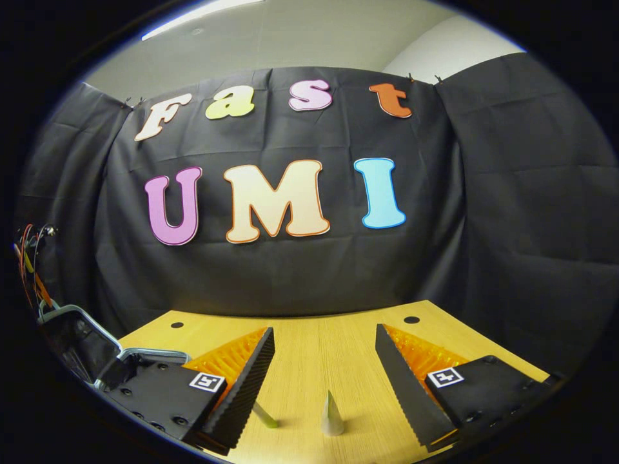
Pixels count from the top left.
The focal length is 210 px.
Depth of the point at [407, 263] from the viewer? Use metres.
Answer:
0.736 metres
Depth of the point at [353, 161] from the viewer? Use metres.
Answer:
0.739 metres
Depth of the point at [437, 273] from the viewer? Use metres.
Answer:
0.758 metres
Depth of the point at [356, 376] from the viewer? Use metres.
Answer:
0.365 metres
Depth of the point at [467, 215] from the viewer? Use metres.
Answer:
0.779 metres
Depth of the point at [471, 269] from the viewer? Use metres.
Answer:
0.749 metres
